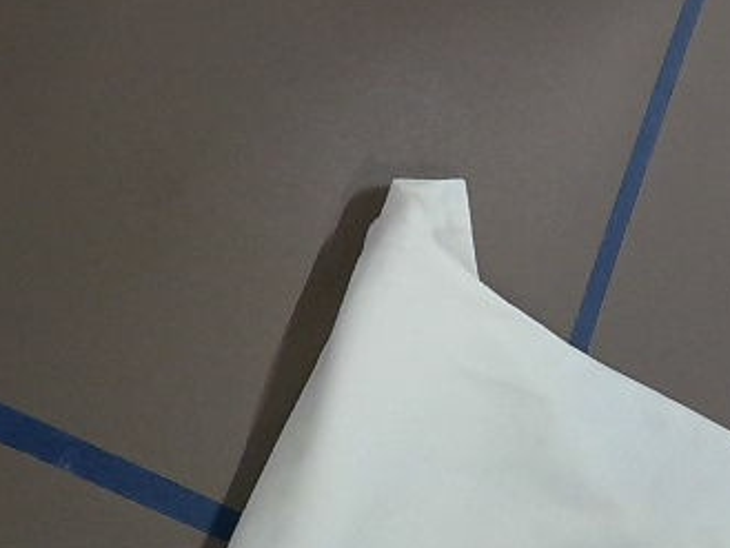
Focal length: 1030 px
Input: Which is more close to camera, point <145, 154> or point <562, 229>?
Output: point <145, 154>
Input: How far off is point <675, 529> from whoever took this picture? (in centimeters) Leave out the unit.
Output: 42.7
Input: How far off is point <418, 338> from whoever took this picture? (in centimeters) Leave out the unit.
Output: 36.8
Input: Range to point <455, 183>? (in centimeters) Leave out the unit.
Output: 38.2
Input: Depth reading at point <218, 502>? (in centimeters) Leave out the unit.
Output: 33.4
Input: Based on this photo, what's the distance between point <218, 502> and point <675, 529>? (in centimeters) Leave out the unit.
Output: 19.9
